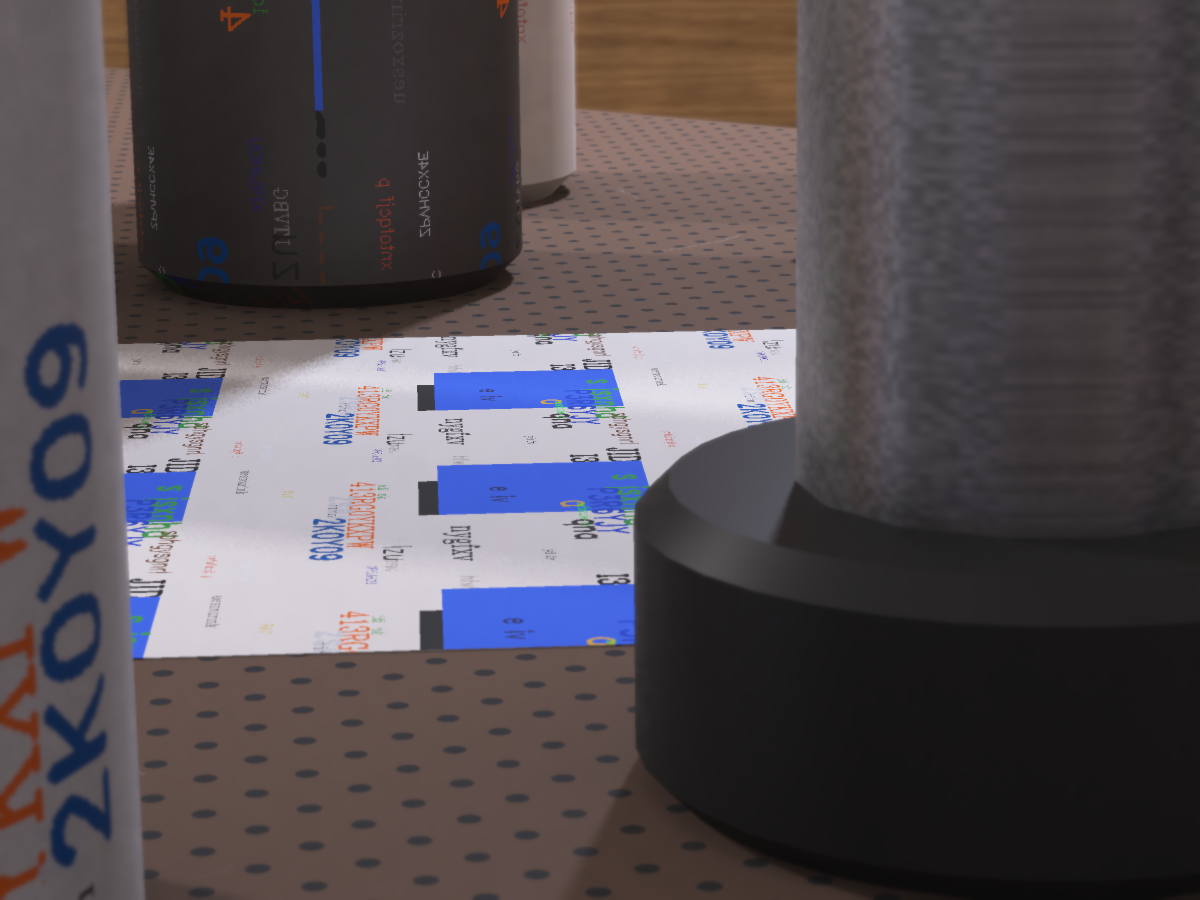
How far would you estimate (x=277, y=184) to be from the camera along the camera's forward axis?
622 mm

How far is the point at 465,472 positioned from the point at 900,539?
183 millimetres

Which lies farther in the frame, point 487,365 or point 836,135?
point 487,365

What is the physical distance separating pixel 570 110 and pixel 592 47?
2.218 metres

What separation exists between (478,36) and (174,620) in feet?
0.814

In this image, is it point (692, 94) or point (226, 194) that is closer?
point (226, 194)

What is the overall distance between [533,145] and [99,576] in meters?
0.492

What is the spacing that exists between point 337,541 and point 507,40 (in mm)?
218

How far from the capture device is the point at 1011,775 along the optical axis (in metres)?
0.304

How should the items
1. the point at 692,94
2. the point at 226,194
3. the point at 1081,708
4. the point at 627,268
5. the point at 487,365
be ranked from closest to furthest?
the point at 1081,708
the point at 487,365
the point at 226,194
the point at 627,268
the point at 692,94

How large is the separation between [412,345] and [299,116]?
0.194 feet

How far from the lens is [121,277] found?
26.48 inches

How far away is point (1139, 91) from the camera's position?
1.007ft

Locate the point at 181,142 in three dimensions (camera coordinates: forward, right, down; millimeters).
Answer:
(630, -88, -64)

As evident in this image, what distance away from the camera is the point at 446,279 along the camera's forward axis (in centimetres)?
63.7

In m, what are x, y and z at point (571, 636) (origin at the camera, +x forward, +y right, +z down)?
(0.403, -0.004, 0.025)

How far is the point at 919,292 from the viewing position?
316 mm

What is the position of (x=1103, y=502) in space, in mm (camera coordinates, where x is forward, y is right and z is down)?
(317, 53, 6)

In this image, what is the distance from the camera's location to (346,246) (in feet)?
2.050

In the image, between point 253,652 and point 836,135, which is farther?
point 253,652

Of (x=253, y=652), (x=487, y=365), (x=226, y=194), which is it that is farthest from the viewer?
(x=226, y=194)

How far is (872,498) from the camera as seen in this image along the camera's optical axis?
32.5 centimetres

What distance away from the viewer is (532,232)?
72.6 cm
